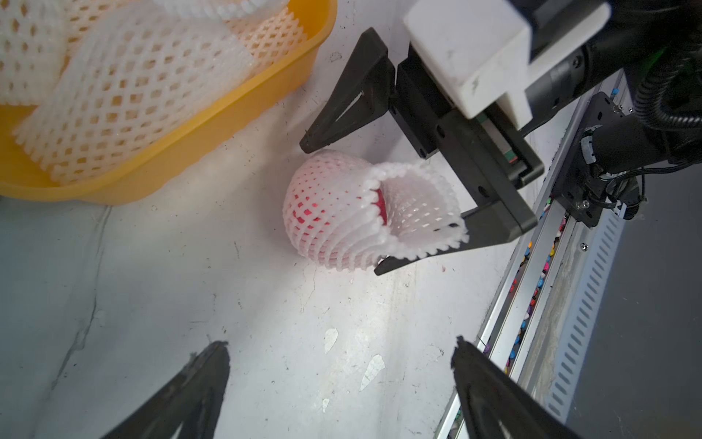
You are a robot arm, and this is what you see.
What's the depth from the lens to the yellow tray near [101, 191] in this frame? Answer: 129 mm.
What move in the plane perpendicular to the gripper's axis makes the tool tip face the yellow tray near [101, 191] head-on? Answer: Left 129 mm; up 41 mm.
